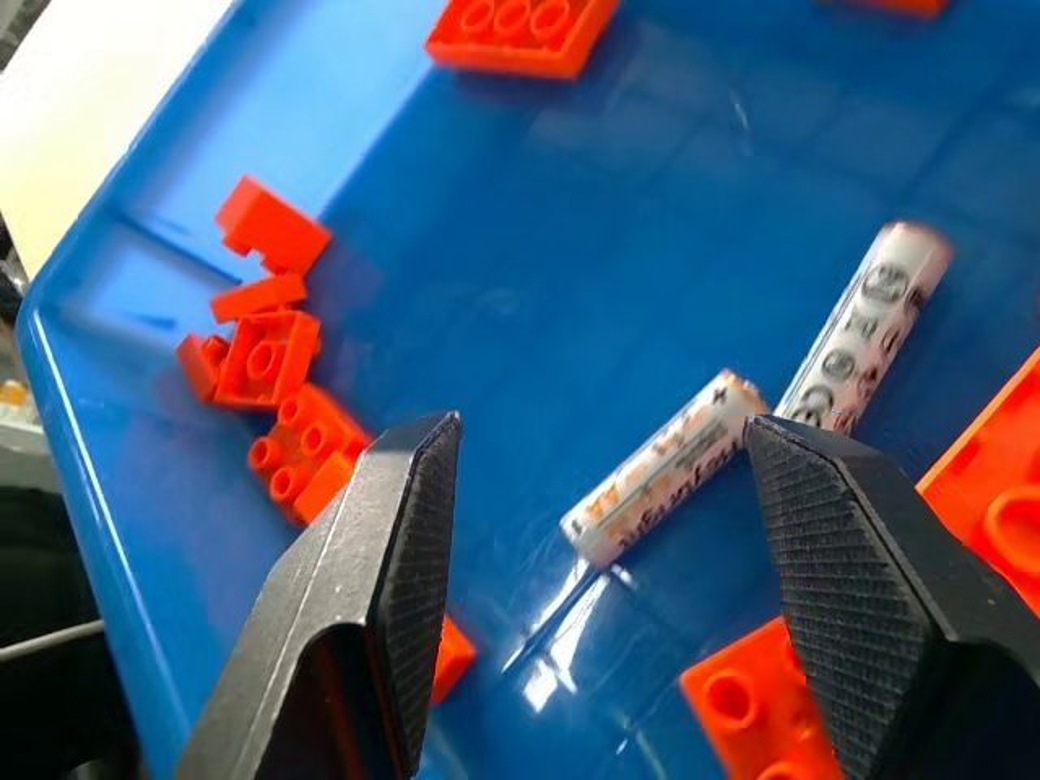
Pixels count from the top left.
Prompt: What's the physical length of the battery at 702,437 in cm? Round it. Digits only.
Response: 5

